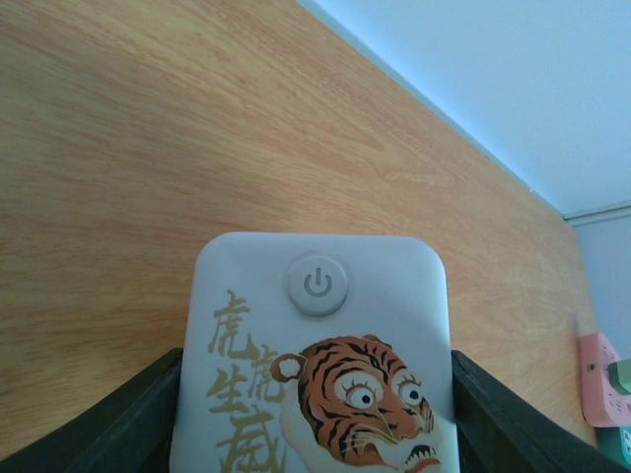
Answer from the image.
[request] For the spot at pixel (x=161, y=421) and the spot at pixel (x=566, y=378), whose distance to the camera is larger?
[reply] The spot at pixel (x=566, y=378) is deeper.
[request] Say how much deeper the spot at pixel (x=449, y=217) sits than the spot at pixel (x=70, y=62). [millimeters]
[reply] Around 201mm, I think.
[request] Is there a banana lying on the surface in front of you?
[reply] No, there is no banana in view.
[request] Which would the camera see as farther away: the white tiger-print block at pixel (x=321, y=366) or the spot at pixel (x=96, y=389)?
[reply] The spot at pixel (x=96, y=389) is deeper.
[request] Compute the depth of the spot at pixel (x=457, y=234) in camera coordinates. [millimeters]
[reply] Estimated at 327mm.
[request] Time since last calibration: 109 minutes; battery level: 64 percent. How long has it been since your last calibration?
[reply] 109 minutes
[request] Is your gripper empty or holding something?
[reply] Your gripper is holding a white object between its fingers.
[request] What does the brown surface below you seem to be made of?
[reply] Wood or wood-look laminate
